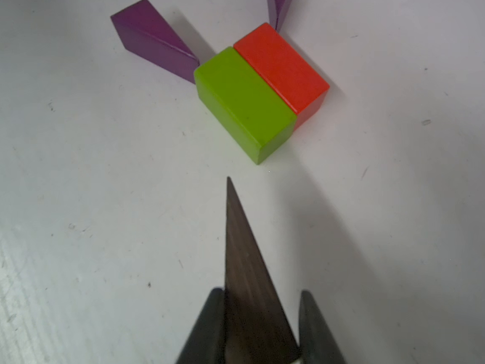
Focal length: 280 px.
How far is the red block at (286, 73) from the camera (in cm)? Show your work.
Real span ~ 6.0 cm
Opposite edges: (254, 30), (313, 108)
Span in pixels = sqrt((313 - 254)**2 + (108 - 30)**2) = 98 px
Distance = focal length * real span / span in pixels = 280 * 6.0 / 98 = 17.1 cm
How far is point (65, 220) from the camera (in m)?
0.16
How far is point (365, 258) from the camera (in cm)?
16.5
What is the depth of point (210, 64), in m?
0.17
